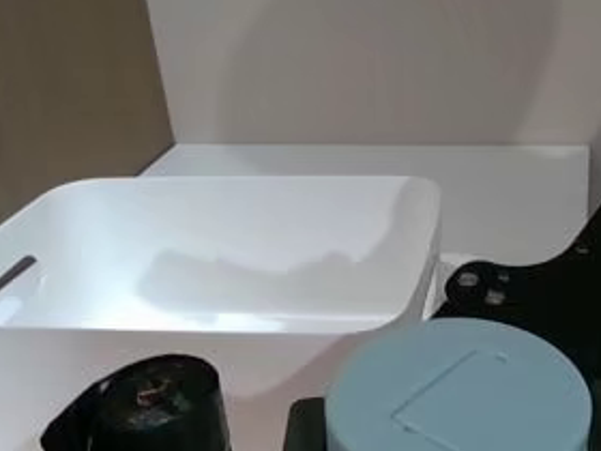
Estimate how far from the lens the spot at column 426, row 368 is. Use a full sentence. From the viewpoint of this photo, the spot at column 426, row 368 is 165 millimetres away.
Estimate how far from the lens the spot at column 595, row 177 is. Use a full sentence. From the viewpoint of this photo, the spot at column 595, row 177 is 903 millimetres away.
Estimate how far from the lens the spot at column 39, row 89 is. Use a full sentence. From the viewpoint of this photo, the spot at column 39, row 89 is 809 millimetres away.
